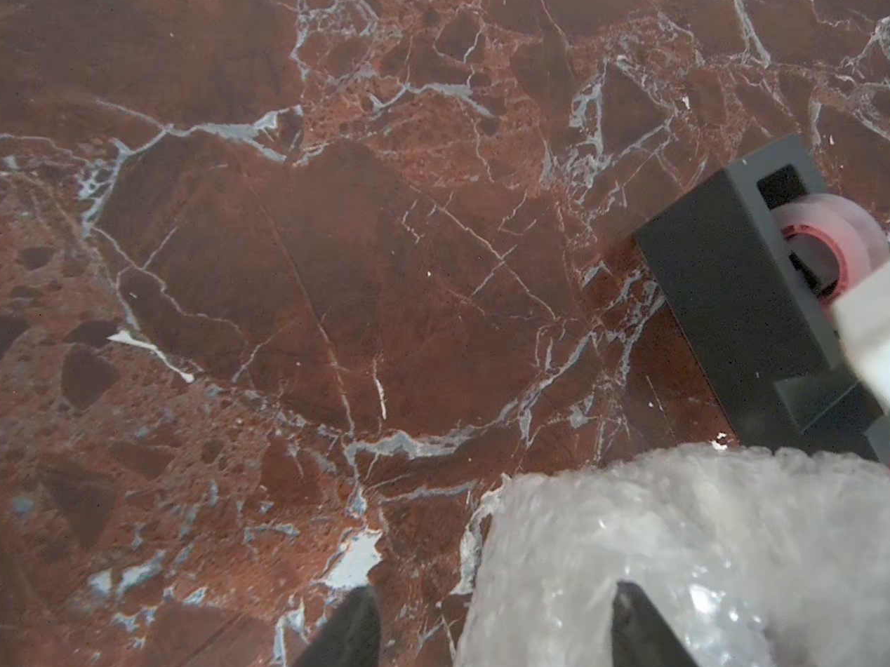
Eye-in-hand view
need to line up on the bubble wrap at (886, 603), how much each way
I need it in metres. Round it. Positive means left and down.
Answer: [-0.08, +0.00]
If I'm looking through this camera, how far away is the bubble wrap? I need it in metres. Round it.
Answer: 0.10
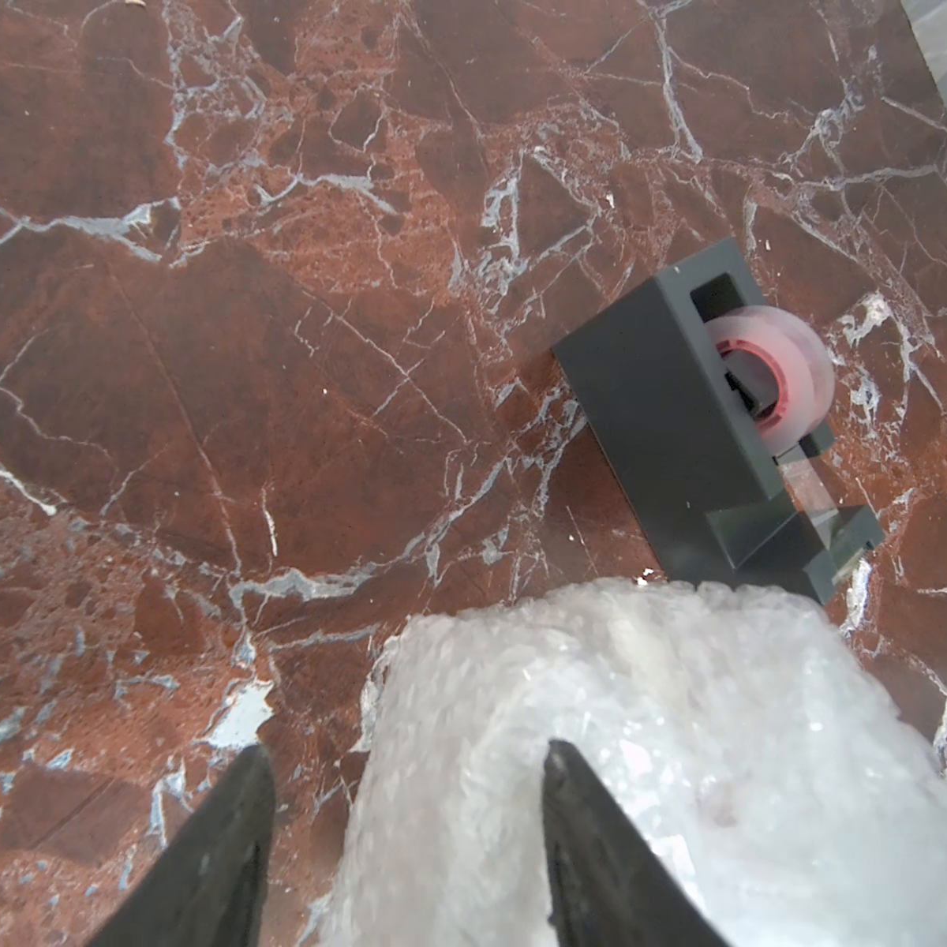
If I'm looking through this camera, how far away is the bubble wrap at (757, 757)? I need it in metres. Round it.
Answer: 0.10
